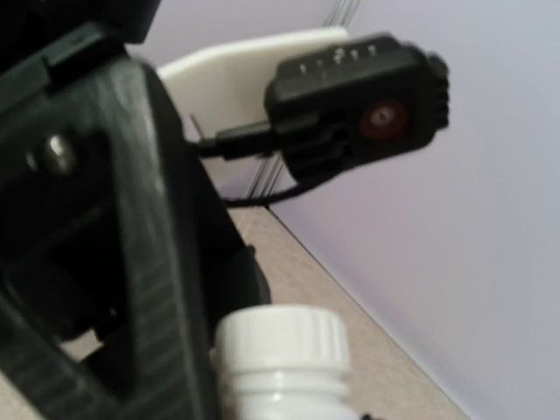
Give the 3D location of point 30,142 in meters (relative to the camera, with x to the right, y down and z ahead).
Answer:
(-0.048, -0.013, 0.080)

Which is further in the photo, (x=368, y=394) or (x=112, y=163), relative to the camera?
(x=368, y=394)

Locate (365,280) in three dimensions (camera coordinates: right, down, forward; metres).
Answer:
(0.152, 0.119, 0.745)

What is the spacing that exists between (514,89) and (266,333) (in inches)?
24.45

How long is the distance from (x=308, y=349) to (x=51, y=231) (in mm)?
57

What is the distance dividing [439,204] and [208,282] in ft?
1.914

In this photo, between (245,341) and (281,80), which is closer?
(245,341)

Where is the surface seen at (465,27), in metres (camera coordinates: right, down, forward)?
(0.292, -0.282, 0.629)

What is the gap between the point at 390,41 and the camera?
121mm

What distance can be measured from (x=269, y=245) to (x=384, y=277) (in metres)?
0.201

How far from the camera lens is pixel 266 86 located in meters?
0.135

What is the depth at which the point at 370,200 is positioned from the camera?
2.455 feet

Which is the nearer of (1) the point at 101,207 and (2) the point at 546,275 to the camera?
(1) the point at 101,207

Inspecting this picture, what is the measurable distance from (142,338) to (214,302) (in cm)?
6.0

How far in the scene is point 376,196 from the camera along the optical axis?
0.740 metres

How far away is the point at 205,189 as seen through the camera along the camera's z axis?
0.121 meters

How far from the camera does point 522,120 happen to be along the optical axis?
0.560 meters

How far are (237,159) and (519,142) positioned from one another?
1.815 ft

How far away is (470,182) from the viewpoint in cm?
61.5

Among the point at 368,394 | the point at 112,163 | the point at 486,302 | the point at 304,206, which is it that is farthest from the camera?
the point at 304,206

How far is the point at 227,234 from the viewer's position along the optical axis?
0.444ft

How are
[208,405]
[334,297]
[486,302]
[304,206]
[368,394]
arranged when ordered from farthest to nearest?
[304,206] → [334,297] → [486,302] → [368,394] → [208,405]

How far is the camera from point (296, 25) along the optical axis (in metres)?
0.784
